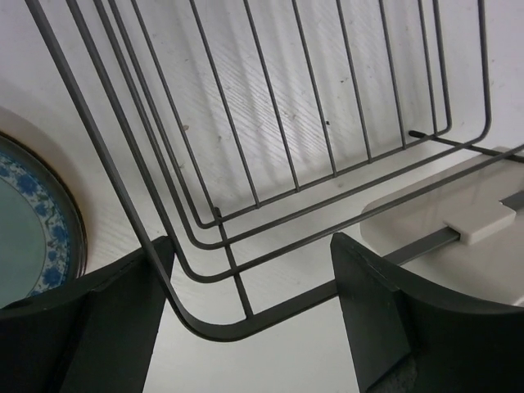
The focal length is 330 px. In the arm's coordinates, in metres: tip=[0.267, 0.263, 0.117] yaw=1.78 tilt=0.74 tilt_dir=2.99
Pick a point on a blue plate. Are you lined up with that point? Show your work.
Blue plate: pixel (42, 233)
Going straight down, the gripper lands at: (219, 204)
Offset right in the image ≈ -0.109 m
Offset up in the image ≈ -0.009 m
Image right, in the arm's axes = (cos(yaw), sin(yaw)) = (cos(1.78), sin(1.78)) = (-0.208, 0.978)
Image up, in the arm's axes = (-sin(yaw), cos(yaw)) = (-0.978, -0.208)
Move = offset right × image right + offset up × image up = -0.109 × (-0.208, 0.978) + (-0.009) × (-0.978, -0.208) = (0.031, -0.105) m
New position = tip + move = (0.267, 0.263) + (0.031, -0.105) = (0.298, 0.158) m
Distance to move = √(0.031² + (-0.105)²) = 0.109 m
Lined up (within 0.02 m)? 0.109 ≥ 0.02, so no
